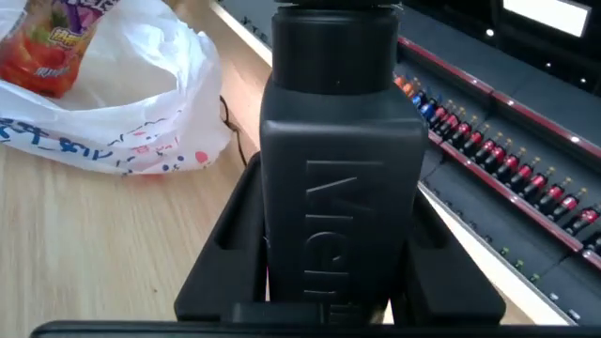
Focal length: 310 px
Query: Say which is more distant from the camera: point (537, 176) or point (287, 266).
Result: point (537, 176)
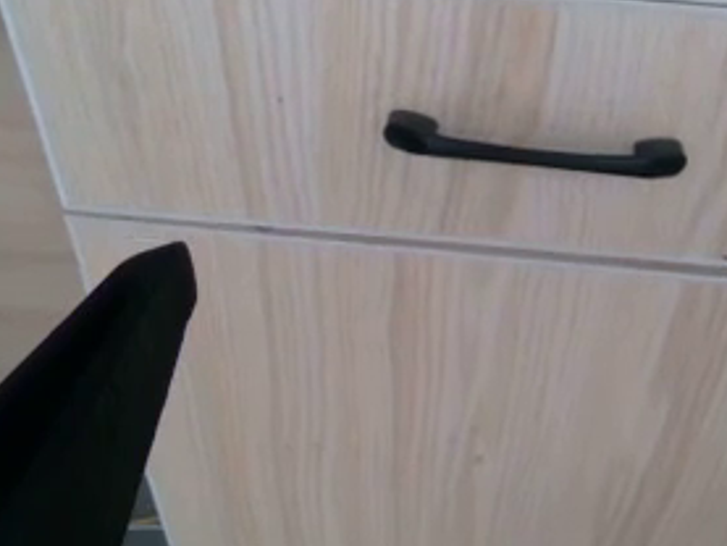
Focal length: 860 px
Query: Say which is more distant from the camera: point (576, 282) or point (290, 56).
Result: point (576, 282)
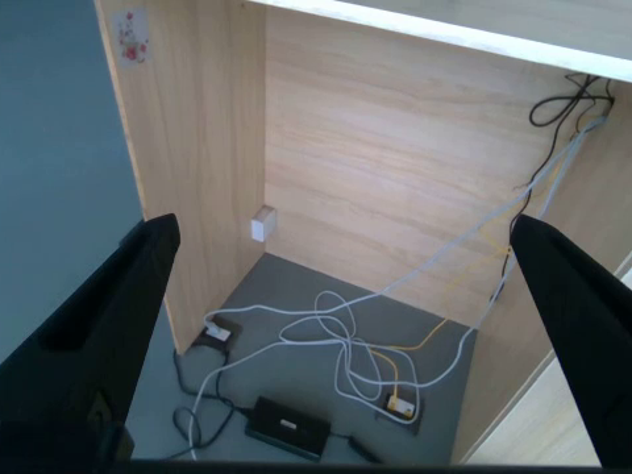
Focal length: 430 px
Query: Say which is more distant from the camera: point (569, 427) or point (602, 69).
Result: point (569, 427)
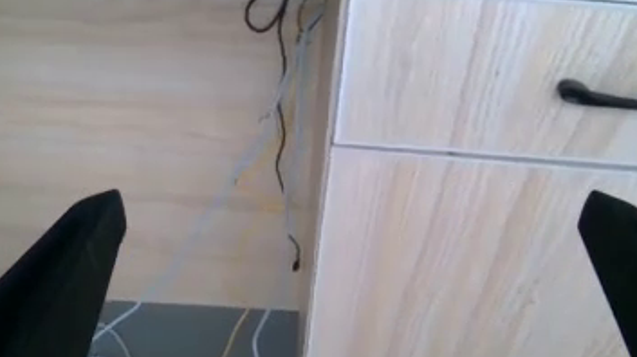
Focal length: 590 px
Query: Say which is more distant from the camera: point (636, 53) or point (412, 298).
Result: point (412, 298)
